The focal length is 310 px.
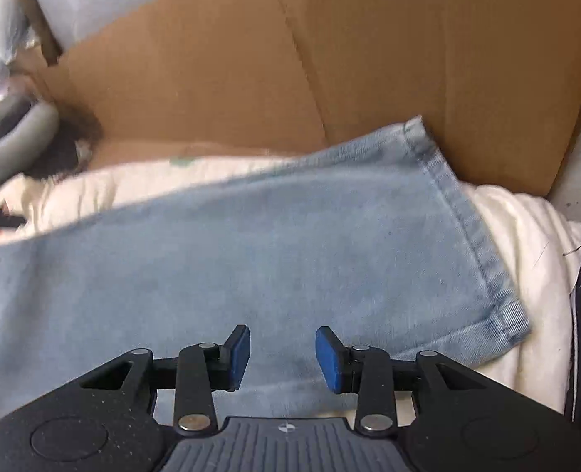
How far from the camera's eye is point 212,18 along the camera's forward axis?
0.246 m

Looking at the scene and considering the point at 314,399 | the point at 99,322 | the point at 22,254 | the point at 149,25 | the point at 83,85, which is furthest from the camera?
the point at 83,85

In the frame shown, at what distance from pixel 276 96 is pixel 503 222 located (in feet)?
0.770

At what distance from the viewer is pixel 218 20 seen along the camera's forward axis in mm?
245

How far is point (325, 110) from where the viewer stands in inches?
10.86

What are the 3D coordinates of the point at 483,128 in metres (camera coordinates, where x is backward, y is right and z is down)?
(-0.201, 0.152, -0.088)

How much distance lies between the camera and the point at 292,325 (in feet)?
0.653

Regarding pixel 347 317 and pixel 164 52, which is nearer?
pixel 347 317

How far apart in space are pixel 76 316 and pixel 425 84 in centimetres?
36.8

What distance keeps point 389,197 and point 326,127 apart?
0.102 metres

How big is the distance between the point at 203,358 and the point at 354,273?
144 millimetres

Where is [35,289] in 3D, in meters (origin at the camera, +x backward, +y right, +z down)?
(-0.284, -0.315, 0.058)

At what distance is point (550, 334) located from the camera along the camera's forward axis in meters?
0.139

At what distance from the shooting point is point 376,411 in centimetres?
5.8

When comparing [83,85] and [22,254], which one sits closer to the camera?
[22,254]

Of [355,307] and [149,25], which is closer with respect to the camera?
[355,307]

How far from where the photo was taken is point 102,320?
0.765ft

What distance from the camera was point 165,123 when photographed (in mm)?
425

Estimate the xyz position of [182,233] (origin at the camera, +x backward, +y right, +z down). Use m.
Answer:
(-0.277, -0.100, -0.004)

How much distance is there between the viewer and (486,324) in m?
0.157

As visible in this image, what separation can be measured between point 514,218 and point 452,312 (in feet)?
0.321

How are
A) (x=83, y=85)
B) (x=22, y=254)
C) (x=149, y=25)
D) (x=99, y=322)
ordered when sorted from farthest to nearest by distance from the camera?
(x=83, y=85) → (x=22, y=254) → (x=149, y=25) → (x=99, y=322)

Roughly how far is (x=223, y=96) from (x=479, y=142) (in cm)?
27.0
